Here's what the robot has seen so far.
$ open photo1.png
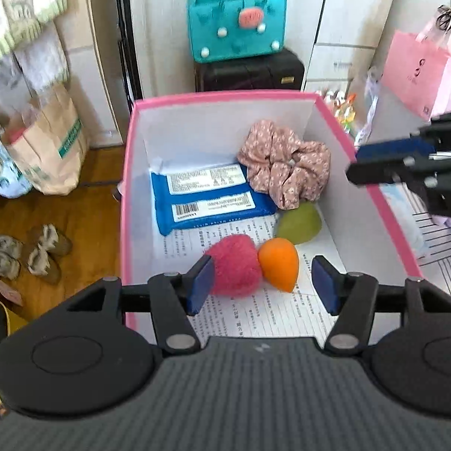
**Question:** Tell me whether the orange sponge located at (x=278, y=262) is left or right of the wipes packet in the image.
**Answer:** Right

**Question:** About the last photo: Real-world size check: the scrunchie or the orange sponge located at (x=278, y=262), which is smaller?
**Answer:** The orange sponge

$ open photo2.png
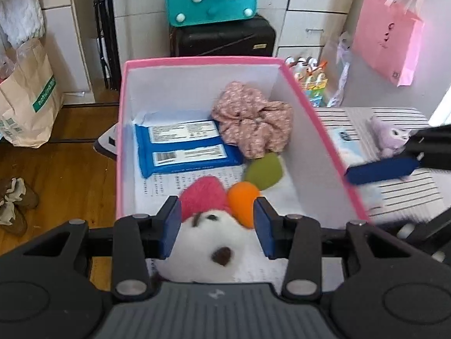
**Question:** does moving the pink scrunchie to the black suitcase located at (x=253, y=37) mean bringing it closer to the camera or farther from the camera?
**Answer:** Farther

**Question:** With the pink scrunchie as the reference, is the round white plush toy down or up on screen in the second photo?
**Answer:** Down

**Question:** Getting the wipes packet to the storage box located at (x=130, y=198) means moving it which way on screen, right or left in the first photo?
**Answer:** Left

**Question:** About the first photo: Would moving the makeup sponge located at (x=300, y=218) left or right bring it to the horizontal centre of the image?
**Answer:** Left

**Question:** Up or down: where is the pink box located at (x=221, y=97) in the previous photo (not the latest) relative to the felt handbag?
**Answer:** Down

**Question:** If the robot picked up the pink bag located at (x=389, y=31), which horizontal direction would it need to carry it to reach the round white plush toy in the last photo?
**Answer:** Left

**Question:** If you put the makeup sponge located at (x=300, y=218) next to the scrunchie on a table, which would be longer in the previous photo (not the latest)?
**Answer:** The scrunchie

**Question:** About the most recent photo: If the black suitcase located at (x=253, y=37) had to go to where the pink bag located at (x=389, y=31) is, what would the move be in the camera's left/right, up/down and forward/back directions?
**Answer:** 51.5 centimeters to the right, 5.5 centimeters up, 4.2 centimeters back

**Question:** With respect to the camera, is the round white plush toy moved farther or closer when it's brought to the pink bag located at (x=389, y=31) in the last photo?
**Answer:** Farther

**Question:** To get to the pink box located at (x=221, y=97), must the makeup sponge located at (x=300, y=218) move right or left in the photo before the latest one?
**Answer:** Left

